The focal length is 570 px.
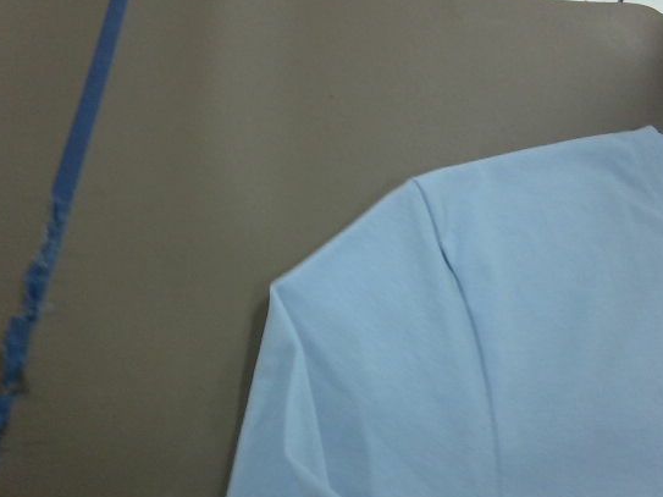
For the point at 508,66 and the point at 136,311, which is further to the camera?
the point at 508,66

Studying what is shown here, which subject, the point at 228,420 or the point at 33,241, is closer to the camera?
the point at 228,420

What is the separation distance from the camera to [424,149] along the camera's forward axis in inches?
11.85

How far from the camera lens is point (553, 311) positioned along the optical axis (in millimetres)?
261

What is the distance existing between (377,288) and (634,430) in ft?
0.402

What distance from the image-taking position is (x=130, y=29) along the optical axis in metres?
0.307

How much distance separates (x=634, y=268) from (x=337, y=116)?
0.168 meters

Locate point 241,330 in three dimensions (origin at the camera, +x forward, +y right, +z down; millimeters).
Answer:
(231, -37, 33)

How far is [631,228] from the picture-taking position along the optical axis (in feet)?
0.971

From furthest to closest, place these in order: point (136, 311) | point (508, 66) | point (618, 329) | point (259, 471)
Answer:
point (508, 66) → point (618, 329) → point (136, 311) → point (259, 471)

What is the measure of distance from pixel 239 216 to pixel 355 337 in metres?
0.077

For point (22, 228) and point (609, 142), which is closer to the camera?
point (22, 228)

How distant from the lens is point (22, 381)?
205 millimetres

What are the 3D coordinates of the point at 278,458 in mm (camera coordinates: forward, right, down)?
(202, -19, 76)

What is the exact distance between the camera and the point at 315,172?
0.280 metres

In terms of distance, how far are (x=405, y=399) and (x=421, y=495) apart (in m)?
0.036

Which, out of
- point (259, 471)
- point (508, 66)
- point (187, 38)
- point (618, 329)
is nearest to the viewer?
point (259, 471)

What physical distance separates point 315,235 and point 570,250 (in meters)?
0.126

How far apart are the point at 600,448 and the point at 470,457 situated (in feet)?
0.186

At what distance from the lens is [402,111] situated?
312 mm

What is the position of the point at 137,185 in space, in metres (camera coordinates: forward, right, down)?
(0.257, -0.088, -0.029)

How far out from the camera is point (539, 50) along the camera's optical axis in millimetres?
361

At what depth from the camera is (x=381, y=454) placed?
21.4 cm
